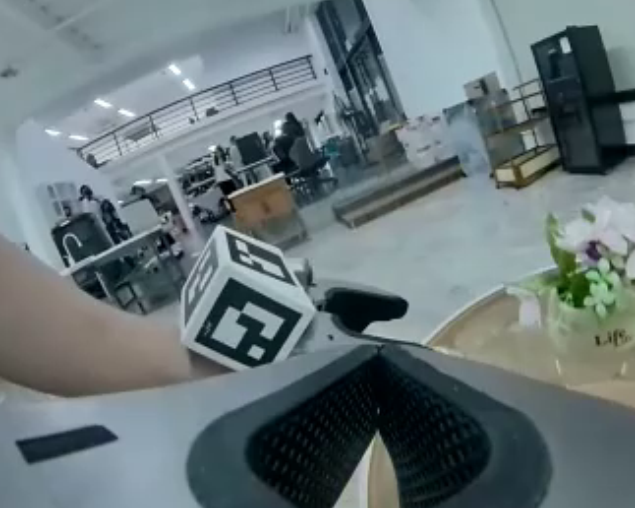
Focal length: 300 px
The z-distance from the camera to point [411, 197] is 3.09 m.
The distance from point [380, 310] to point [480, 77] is 3.46 m.
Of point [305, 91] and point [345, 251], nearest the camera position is point [345, 251].
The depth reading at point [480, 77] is 2.57 m.
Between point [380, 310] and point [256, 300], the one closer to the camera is point [256, 300].
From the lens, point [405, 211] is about 2.80 m away.
